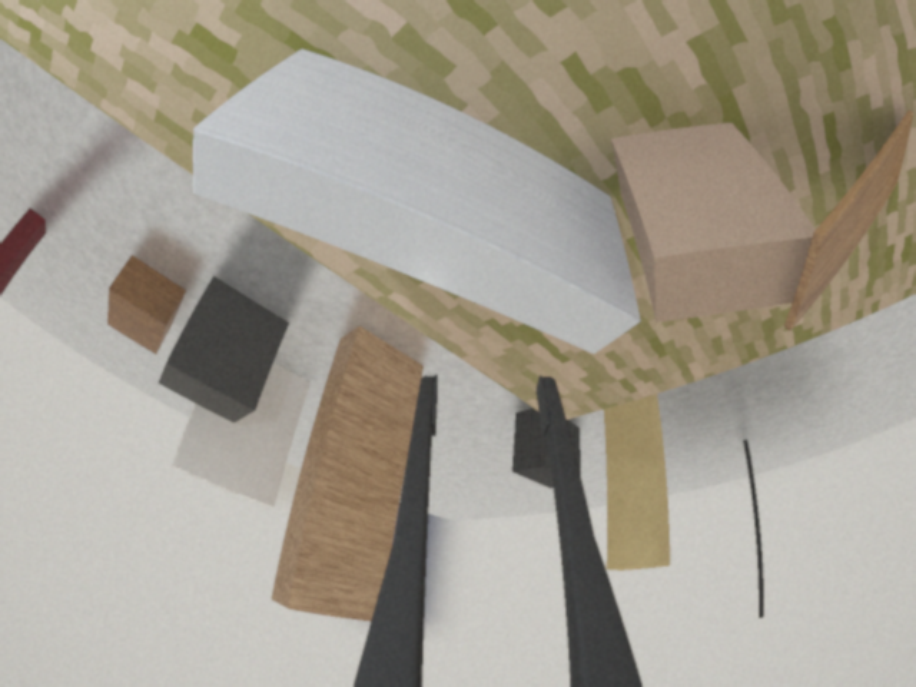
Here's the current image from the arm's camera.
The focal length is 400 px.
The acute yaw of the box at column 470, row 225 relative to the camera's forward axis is 68 deg.
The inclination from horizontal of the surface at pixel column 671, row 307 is 0 deg.
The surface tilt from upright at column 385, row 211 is 90 deg.
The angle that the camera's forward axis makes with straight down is 56 deg.
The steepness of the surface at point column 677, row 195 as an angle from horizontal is 90 deg.
